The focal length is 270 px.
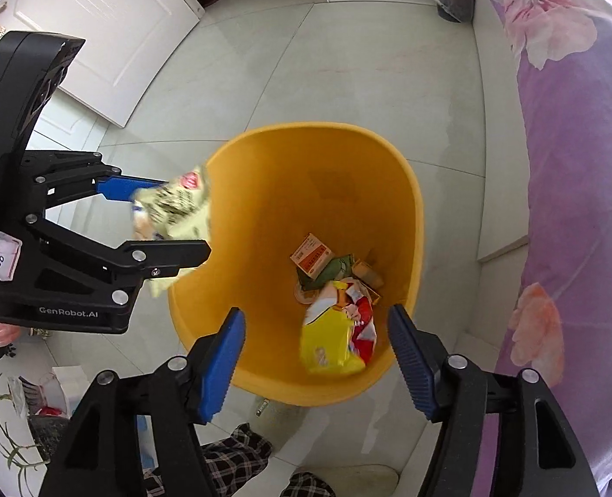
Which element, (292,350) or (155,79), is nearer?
(292,350)

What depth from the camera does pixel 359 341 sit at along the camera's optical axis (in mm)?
158

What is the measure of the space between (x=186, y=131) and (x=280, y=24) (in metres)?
0.593

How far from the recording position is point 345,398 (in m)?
0.160

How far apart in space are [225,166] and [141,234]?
0.432 ft

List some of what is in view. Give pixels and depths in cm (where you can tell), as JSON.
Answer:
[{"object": "bed", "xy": [589, 174]}, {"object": "yellow snack bag", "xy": [334, 335], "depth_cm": 15.6}]

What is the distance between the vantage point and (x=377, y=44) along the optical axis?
0.647 meters

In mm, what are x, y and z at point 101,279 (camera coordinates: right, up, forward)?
(-89, -14, 91)

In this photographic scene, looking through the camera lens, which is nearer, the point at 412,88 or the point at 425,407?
the point at 425,407

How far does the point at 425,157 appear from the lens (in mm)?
544

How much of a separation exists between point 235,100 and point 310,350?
0.846 meters

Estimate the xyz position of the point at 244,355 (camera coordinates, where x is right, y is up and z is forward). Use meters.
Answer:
(-0.057, -0.098, 0.229)

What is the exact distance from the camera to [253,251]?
35.3 centimetres

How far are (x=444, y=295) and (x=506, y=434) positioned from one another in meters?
0.485

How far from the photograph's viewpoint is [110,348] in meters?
0.762

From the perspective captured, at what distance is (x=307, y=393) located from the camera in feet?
0.556

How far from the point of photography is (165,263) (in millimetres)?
119

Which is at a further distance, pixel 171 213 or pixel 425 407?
pixel 171 213
